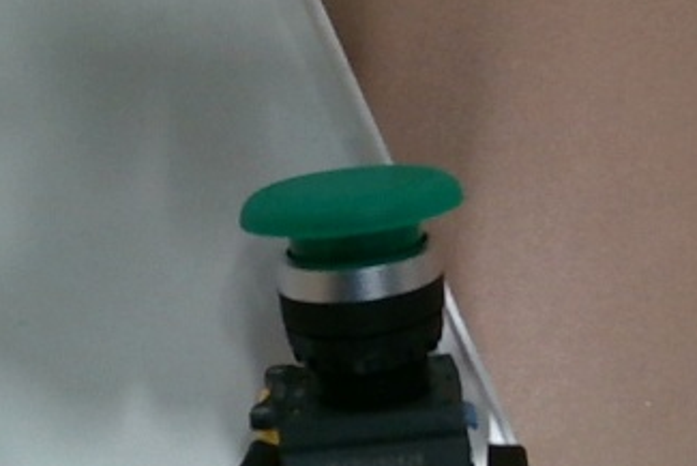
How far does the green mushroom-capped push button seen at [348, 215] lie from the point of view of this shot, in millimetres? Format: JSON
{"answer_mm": 145}
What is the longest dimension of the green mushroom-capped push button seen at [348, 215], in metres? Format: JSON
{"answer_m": 0.035}
